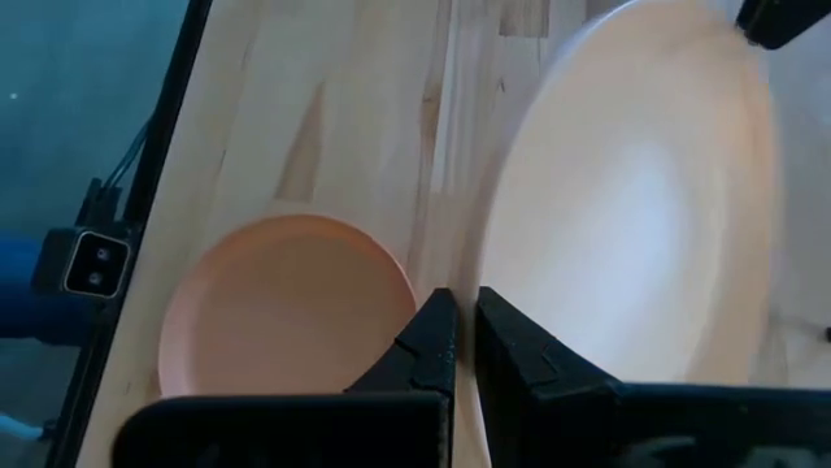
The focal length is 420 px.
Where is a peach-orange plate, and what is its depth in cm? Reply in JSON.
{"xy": [292, 304], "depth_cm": 31.9}
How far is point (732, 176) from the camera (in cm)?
18.3
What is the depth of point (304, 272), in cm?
32.4
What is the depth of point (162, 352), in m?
0.30
